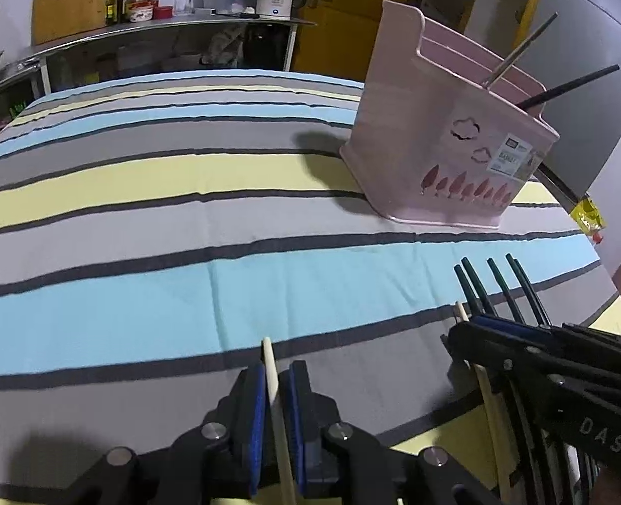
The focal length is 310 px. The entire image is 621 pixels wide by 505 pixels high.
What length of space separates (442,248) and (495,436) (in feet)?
0.405

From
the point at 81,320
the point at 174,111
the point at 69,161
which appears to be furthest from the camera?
the point at 174,111

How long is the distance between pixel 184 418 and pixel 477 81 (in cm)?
27.1

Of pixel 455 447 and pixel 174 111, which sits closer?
pixel 455 447

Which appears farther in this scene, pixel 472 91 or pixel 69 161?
pixel 69 161

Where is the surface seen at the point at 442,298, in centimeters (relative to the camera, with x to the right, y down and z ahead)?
(7.7, 2.4, 16.7)

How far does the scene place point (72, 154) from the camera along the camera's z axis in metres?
0.182

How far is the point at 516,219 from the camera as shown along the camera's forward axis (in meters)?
0.271

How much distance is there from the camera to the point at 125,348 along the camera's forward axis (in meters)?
0.107

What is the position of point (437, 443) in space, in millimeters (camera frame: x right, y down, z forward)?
(60, 83, 111)

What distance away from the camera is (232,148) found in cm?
21.9

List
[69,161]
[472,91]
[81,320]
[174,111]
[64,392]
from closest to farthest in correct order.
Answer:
[64,392]
[81,320]
[472,91]
[69,161]
[174,111]

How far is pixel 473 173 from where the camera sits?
194 mm

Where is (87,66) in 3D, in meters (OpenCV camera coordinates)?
(-0.871, -0.820, 0.857)

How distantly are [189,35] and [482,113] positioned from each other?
1.513m

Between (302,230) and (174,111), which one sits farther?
(174,111)

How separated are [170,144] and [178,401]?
185 mm

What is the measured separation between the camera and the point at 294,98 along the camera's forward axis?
32.4 centimetres

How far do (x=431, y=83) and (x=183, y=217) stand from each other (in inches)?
6.23

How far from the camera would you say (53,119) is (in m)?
0.223

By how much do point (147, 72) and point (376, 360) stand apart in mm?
1503

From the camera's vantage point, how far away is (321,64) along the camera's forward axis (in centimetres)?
147.3

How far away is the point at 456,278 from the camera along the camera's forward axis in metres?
0.182
